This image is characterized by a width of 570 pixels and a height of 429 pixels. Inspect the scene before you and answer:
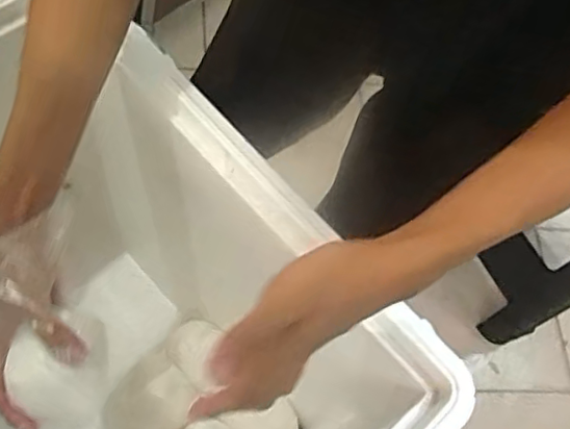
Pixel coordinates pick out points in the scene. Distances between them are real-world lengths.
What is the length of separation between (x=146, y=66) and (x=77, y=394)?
0.897ft

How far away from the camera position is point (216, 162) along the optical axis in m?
0.50

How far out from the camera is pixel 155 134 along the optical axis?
53.7cm

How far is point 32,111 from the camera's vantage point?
418 mm

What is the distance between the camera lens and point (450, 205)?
0.36 metres

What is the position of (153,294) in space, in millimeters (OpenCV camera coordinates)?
(-169, 102, 750)

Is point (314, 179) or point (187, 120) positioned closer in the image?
point (187, 120)

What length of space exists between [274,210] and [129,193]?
20.1cm

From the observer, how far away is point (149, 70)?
0.51 metres

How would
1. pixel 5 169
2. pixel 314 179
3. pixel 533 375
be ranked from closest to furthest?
pixel 5 169, pixel 314 179, pixel 533 375

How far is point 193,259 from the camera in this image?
0.63 m

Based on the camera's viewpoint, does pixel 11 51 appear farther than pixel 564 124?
Yes

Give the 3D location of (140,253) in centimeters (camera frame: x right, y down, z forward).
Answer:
(-17.4, 4.7, 70.7)

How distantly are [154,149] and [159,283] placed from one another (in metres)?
0.22

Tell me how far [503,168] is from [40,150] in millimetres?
301

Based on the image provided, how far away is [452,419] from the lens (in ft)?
1.43

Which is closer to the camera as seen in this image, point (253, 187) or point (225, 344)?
point (225, 344)

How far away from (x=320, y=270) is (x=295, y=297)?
2.0cm

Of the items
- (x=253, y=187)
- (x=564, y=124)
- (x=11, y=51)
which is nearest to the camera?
(x=564, y=124)

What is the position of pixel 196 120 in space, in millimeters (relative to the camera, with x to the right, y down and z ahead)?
(-74, -76, 499)

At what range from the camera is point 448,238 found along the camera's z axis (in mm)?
349

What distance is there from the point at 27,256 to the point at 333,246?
0.23 metres

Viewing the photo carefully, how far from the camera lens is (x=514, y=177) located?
1.165 ft
